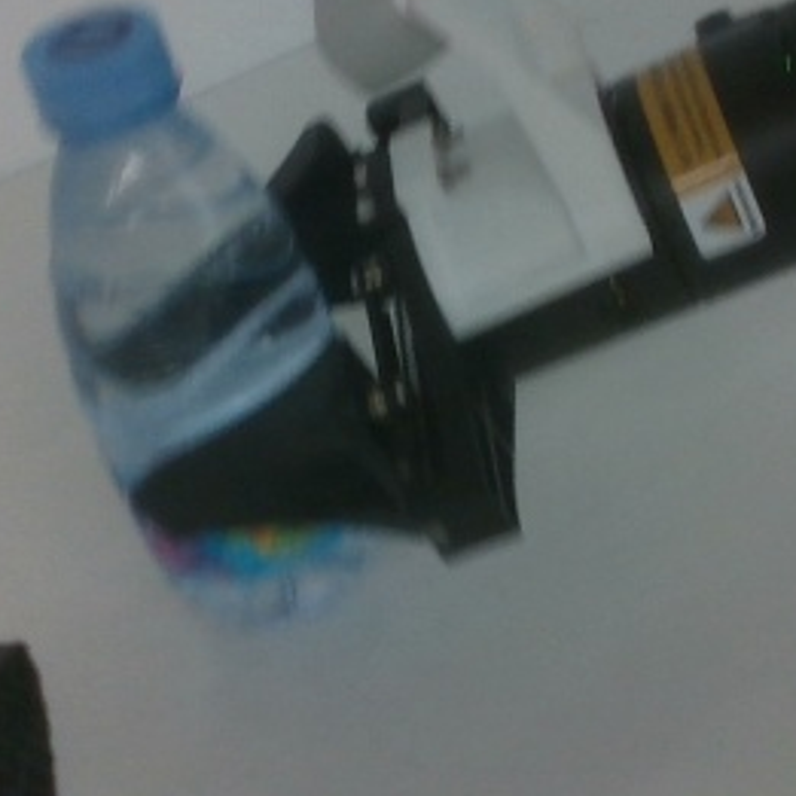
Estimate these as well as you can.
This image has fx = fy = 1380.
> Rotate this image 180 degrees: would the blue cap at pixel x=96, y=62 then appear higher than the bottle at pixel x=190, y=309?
no
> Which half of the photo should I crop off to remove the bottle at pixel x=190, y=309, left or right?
left
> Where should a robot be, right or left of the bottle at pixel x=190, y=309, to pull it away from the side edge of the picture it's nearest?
right
